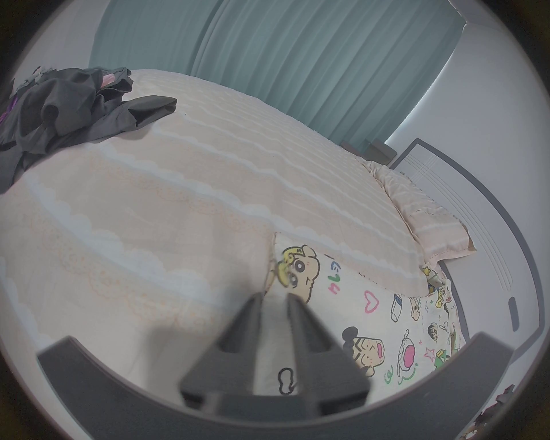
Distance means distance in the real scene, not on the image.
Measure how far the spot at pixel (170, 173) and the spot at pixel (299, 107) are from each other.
1276 millimeters

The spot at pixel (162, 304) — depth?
59 millimeters

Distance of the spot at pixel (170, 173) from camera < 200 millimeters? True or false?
True

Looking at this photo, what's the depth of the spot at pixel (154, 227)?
81 millimeters

